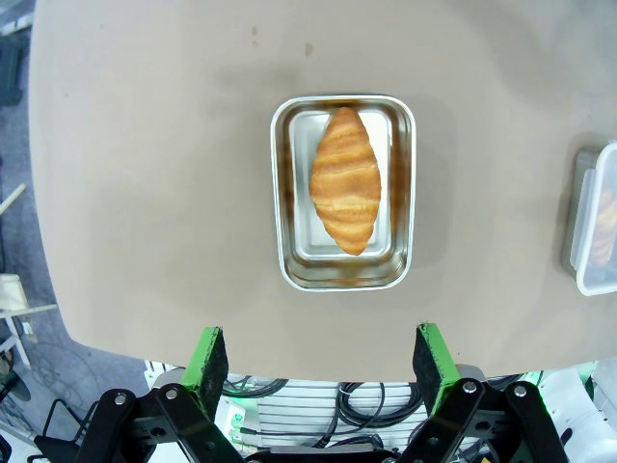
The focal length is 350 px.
Along the viewing direction, how far away is the spot at pixel (438, 44), in cm? Format: JSON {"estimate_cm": 30.4}
What's the range from the camera to the spot at pixel (581, 154), in cm? Format: JSON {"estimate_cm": 32.3}
Judging by depth only, is the spot at pixel (471, 205) nearer to the viewer than the spot at pixel (335, 316)? Format: JSON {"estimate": true}
Estimate the distance between the camera and the spot at pixel (252, 256). Measure in cm. Format: JSON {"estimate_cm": 39.3}
At what distance from the camera does the spot at pixel (67, 165) appear, in cm? Format: JSON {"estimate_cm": 36.2}
